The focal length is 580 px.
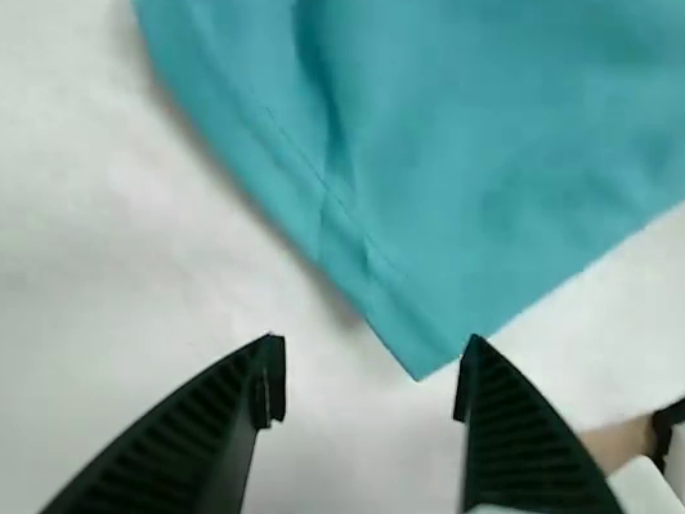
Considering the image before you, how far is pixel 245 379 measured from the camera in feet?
0.37

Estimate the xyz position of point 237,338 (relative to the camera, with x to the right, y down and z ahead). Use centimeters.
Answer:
(-3.9, 3.0, 21.2)

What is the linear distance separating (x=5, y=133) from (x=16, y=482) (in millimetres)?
148

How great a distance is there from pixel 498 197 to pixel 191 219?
0.10 m

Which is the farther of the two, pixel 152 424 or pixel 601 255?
pixel 601 255

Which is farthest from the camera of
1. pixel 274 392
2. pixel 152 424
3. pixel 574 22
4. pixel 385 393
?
pixel 385 393

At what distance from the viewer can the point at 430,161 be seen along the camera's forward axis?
0.620 ft

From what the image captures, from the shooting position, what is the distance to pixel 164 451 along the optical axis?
92 millimetres

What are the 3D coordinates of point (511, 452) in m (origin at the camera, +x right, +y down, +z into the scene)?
(0.027, 0.031, 0.094)

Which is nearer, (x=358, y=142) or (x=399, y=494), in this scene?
(x=358, y=142)

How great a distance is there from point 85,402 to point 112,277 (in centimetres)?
5.7

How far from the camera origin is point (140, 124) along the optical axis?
7.15 inches

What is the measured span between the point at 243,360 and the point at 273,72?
9.6cm

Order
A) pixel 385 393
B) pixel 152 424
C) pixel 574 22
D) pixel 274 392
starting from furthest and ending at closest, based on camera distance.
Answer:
pixel 385 393 → pixel 574 22 → pixel 274 392 → pixel 152 424

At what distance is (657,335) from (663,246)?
0.112 feet

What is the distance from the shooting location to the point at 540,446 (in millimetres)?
95

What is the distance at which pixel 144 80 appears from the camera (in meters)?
0.18

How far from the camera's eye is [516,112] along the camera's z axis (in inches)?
7.27

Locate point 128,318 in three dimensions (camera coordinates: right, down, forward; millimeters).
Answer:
(-78, 23, 208)

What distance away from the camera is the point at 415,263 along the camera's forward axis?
0.20m

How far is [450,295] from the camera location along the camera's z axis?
0.21 meters

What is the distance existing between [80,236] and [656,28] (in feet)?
0.63

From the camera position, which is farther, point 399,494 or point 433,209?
point 399,494
